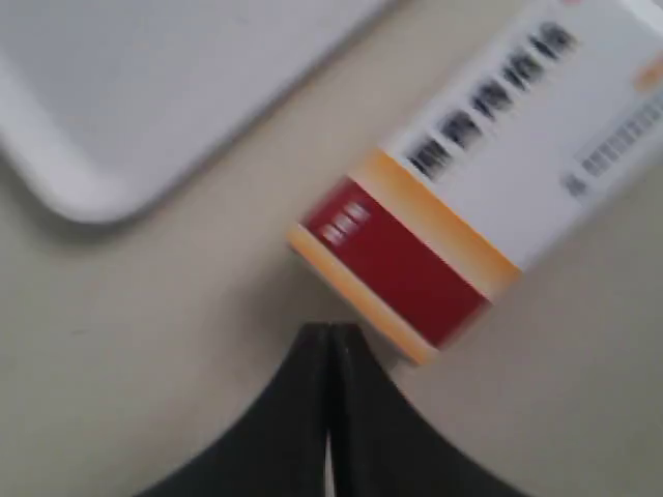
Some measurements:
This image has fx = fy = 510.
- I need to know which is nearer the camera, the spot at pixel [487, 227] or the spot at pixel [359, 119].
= spot at pixel [487, 227]
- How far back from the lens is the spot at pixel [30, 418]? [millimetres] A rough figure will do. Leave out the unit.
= 196
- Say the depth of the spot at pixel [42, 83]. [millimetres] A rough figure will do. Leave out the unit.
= 199
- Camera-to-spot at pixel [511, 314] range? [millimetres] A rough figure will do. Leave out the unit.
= 174
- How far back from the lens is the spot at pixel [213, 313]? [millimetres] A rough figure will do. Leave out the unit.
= 188
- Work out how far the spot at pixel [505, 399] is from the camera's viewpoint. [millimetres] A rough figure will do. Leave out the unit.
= 174
